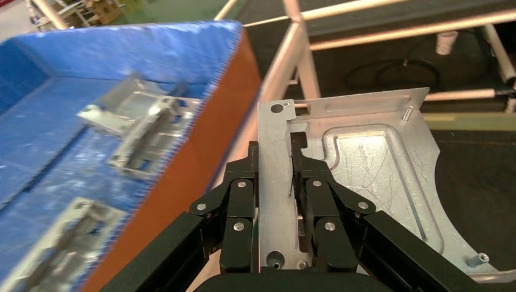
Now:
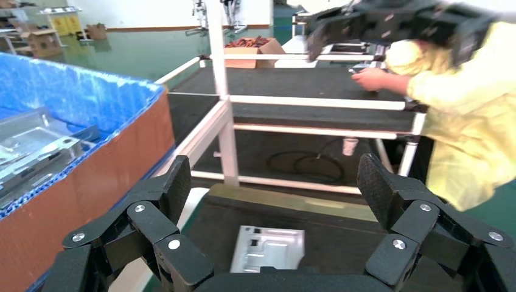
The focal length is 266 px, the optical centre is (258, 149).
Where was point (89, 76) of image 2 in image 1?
[164, 30]
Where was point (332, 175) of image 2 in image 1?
[424, 82]
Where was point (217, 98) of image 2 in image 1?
[289, 21]
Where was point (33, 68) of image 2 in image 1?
[115, 35]
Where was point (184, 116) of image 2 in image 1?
[261, 50]
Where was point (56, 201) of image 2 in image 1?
[184, 161]
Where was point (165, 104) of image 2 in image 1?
[246, 41]
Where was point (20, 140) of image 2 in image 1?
[128, 107]
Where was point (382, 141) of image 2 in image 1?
[494, 27]
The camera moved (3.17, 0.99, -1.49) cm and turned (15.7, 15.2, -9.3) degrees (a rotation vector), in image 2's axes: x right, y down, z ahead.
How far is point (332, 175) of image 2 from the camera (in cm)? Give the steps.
Match in image 1: (424, 82)
Lens distortion: small
Corrected for the turn = (424, 82) rotated by (-15.7, -15.2, 9.3) degrees = (338, 178)
Shift in x = 338 - 332 = 6 px, too small to triangulate
Estimated depth ≈ 126.4 cm
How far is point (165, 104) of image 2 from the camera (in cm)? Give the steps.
Match in image 1: (246, 41)
Lens distortion: small
Corrected for the turn = (246, 41) rotated by (-15.7, -15.2, 9.3) degrees = (188, 111)
Shift in x = 188 - 165 = 23 px
Pixels from centre = 188 - 258 = -70 px
Depth = (focal length · move right - pixels from centre · move ahead) / shift = (266 · 3.17 - (-70) · (-1.49)) / 23 = (843.22 - 104.3) / 23 = 738.92 / 23 = 32.1 cm
